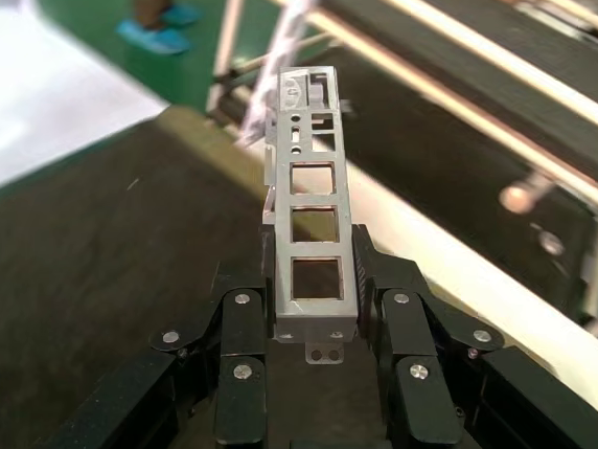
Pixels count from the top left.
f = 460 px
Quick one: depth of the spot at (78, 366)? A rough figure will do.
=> Roughly 278 mm.
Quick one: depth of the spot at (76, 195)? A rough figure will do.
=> Roughly 362 mm.
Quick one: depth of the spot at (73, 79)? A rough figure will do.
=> Roughly 626 mm.
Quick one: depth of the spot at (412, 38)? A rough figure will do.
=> Roughly 880 mm.
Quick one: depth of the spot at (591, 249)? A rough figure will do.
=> Roughly 1411 mm.
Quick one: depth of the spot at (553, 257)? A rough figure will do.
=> Roughly 1347 mm.
